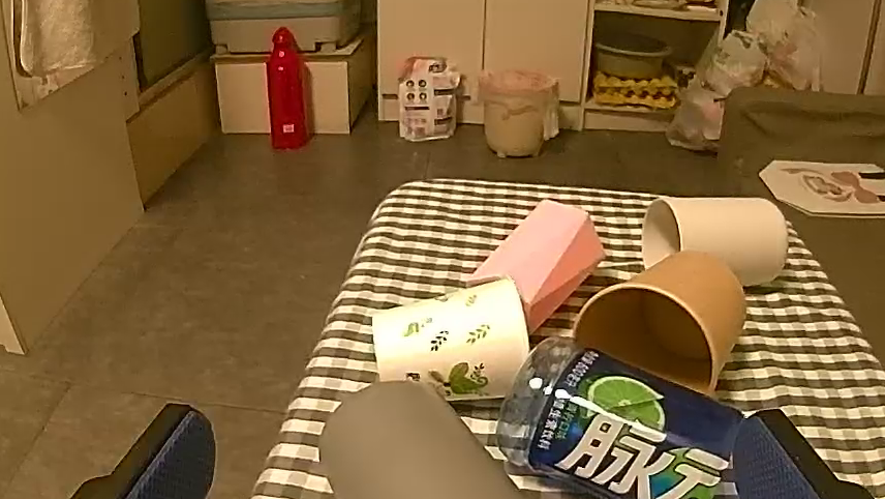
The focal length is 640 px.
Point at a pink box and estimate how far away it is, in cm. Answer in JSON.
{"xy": [555, 248], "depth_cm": 41.9}
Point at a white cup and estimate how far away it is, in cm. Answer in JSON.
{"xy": [744, 230], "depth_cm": 43.8}
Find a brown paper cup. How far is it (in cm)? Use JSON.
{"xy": [670, 333], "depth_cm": 38.3}
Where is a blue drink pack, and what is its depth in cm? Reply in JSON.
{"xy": [647, 445], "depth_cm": 26.2}
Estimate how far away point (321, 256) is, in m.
1.435
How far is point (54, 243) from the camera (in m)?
1.168
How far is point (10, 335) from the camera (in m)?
1.030
